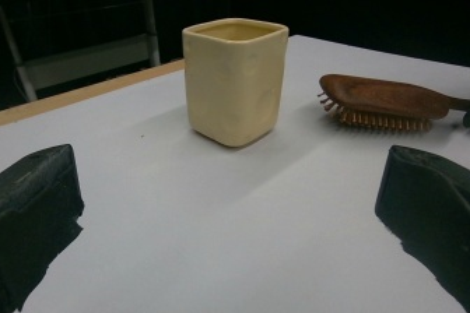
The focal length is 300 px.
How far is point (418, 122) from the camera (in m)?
0.33
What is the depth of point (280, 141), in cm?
33.4
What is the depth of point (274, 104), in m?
0.32
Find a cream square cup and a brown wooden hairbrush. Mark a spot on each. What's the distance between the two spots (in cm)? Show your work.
Cream square cup: pixel (234, 48), depth: about 25.4 cm
Brown wooden hairbrush: pixel (368, 102), depth: about 32.9 cm
Offset across the image: about 15.6 cm
Depth offset = 32.9 - 25.4 = 7.5 cm
Distance = sqrt(offset across the image^2 + depth offset^2) = sqrt(15.6^2 + 7.5^2) = 17.3 cm
